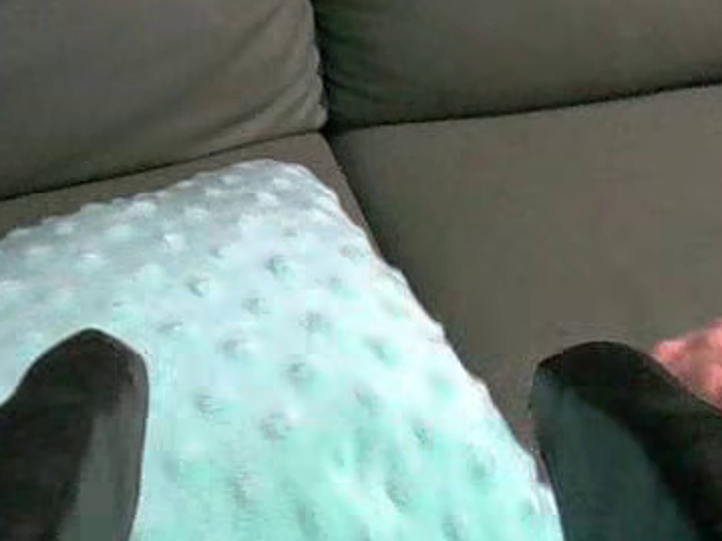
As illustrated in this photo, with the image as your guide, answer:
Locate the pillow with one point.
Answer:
(294,503)

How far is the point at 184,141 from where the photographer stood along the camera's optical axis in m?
0.471

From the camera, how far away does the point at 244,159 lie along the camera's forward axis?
1.580ft

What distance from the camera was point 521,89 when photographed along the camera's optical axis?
0.527m

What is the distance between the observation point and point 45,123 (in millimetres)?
430

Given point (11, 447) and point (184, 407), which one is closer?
point (11, 447)

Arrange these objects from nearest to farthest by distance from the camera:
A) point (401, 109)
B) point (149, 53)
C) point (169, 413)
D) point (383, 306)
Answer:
point (169, 413) < point (383, 306) < point (149, 53) < point (401, 109)

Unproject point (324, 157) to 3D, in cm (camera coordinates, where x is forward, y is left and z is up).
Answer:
(50.5, 2.2, 6.8)

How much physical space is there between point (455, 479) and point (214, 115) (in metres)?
0.315

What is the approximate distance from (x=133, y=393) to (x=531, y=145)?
445mm

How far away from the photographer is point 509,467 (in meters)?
0.228

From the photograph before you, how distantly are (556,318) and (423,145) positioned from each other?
0.497ft

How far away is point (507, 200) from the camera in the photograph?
478 mm

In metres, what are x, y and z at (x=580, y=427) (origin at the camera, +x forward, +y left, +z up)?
(0.093, -0.024, -0.018)

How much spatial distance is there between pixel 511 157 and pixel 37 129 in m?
0.274

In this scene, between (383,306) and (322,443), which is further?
(383,306)

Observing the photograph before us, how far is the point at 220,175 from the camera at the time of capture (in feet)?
1.005

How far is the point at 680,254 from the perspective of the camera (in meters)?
0.447
